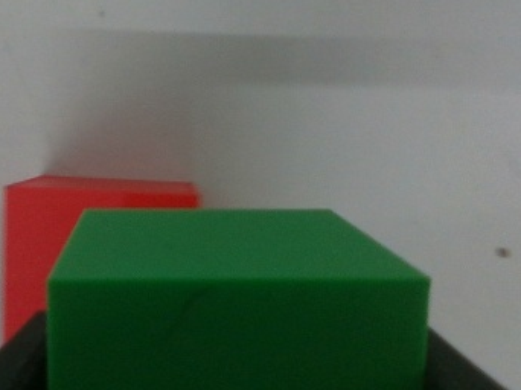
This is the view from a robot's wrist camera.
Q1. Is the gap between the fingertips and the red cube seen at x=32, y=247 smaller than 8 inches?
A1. Yep.

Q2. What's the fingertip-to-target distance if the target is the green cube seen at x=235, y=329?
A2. 1 inch.

